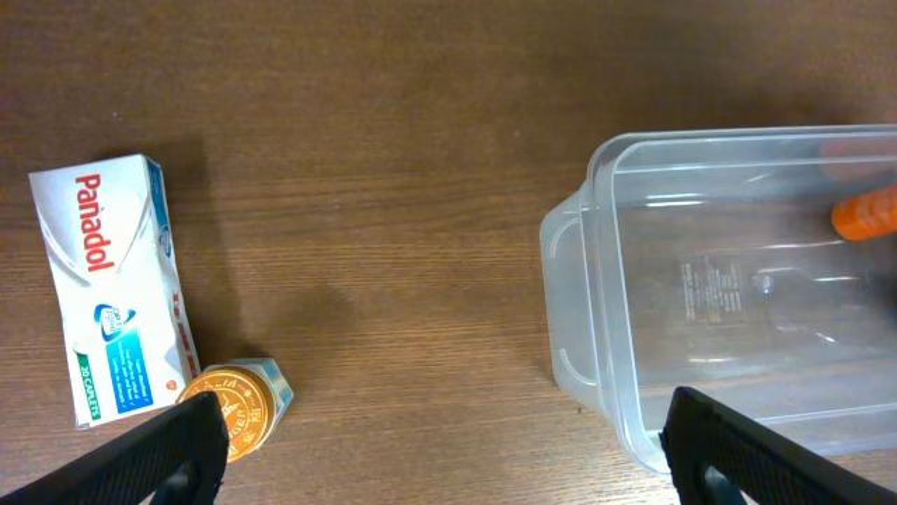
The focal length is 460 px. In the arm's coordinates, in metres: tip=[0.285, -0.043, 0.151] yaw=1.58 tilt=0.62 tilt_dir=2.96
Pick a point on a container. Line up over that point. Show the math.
Container: pixel (247, 383)
Going straight down, the gripper lands at: (409, 357)
Gap right in the image ~ -0.070 m
Gap up in the image ~ -0.007 m
Image right, in the arm's axes = (cos(yaw), sin(yaw)) = (cos(1.58), sin(1.58)) = (-0.009, 1.000)
Image up, in the arm's axes = (-sin(yaw), cos(yaw)) = (-1.000, -0.009)
Move = gap right * image right + gap up * image up = -0.070 * (-0.009, 1.000) + (-0.007) * (-1.000, -0.009) = (0.008, -0.070) m
Target = tip + move = (0.285, -0.043) + (0.008, -0.070) = (0.293, -0.113) m
Length of the move = sqrt(0.008**2 + (-0.070)**2) = 0.070 m
Already lined up (within 0.02 m)? 0.070 >= 0.02, so no
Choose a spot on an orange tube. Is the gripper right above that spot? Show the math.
Orange tube: pixel (864, 216)
Going straight down, the gripper lands at: (409, 357)
Gap right in the image ~ 0.274 m
Gap up in the image ~ 0.085 m
Image right, in the arm's axes = (cos(yaw), sin(yaw)) = (cos(1.58), sin(1.58)) = (-0.009, 1.000)
Image up, in the arm's axes = (-sin(yaw), cos(yaw)) = (-1.000, -0.009)
Move = gap right * image right + gap up * image up = 0.274 * (-0.009, 1.000) + 0.085 * (-1.000, -0.009) = (-0.087, 0.273) m
Target = tip + move = (0.285, -0.043) + (-0.087, 0.273) = (0.198, 0.230) m
Length of the move = sqrt((-0.087)**2 + 0.273**2) = 0.287 m
Lined up (within 0.02 m)? 0.287 >= 0.02, so no
